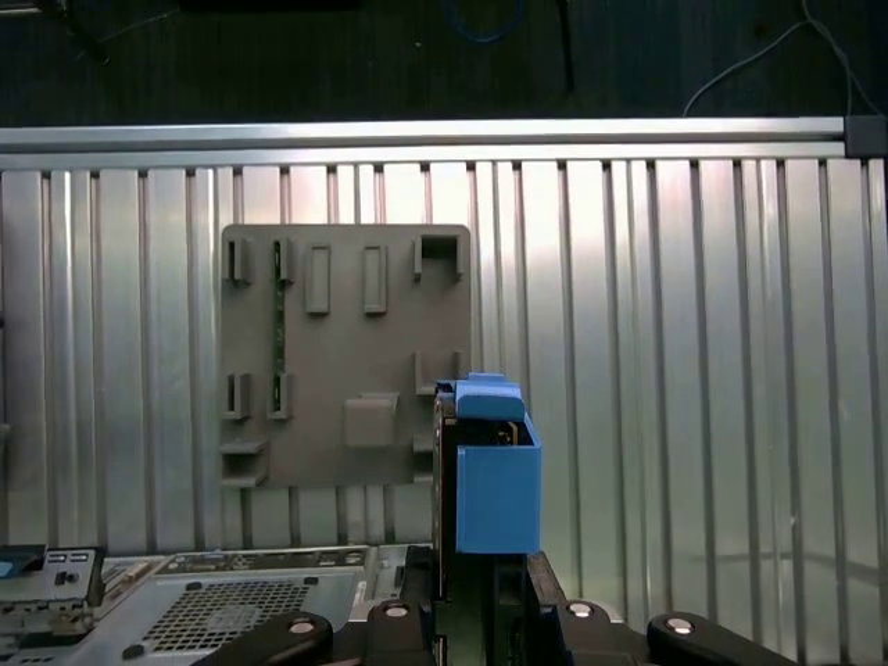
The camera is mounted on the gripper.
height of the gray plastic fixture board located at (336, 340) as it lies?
5.7 inches
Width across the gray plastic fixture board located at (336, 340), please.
7.9 inches
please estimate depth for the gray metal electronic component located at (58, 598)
12.5 inches
